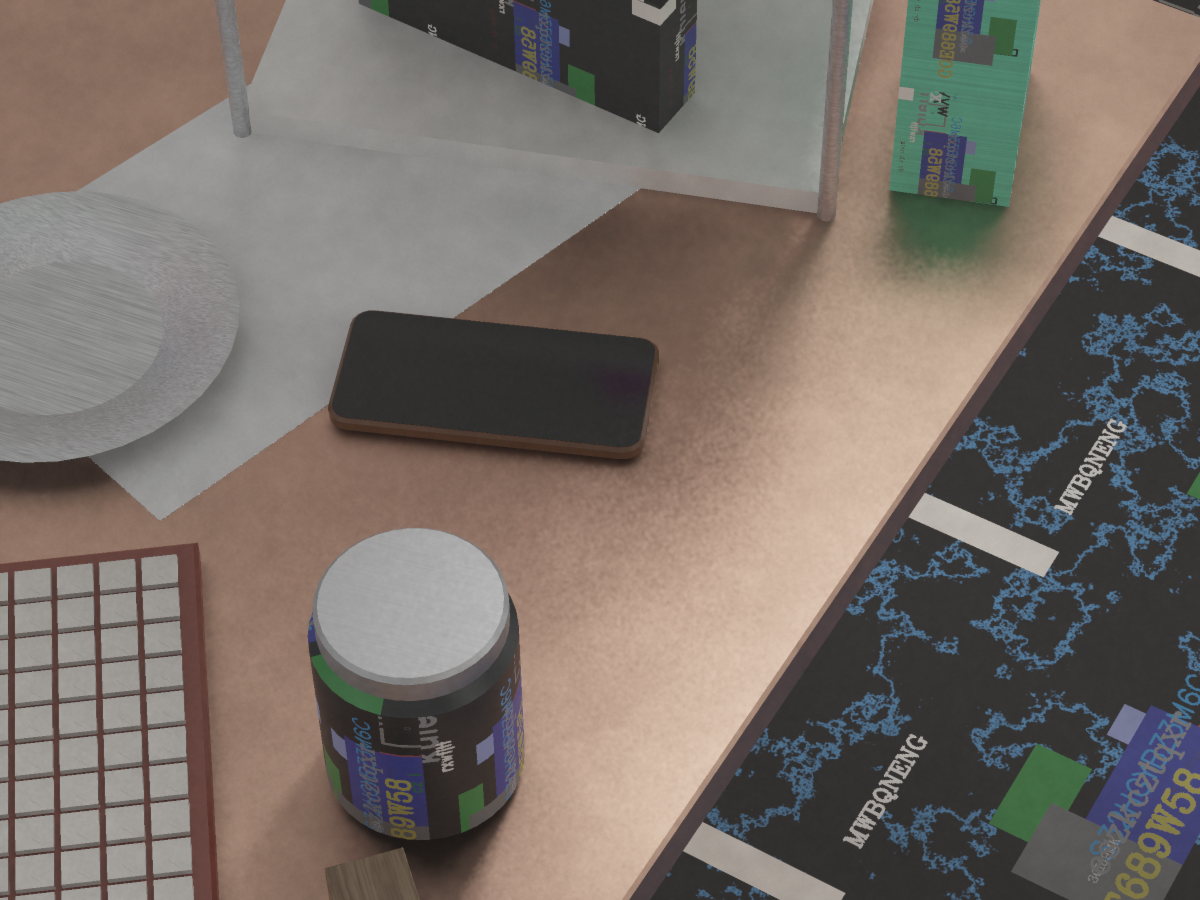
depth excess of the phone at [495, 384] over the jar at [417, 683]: 0.8 ft
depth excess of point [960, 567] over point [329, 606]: 3.5 ft
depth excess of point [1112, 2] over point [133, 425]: 0.7 ft
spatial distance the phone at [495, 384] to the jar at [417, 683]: 0.9 ft
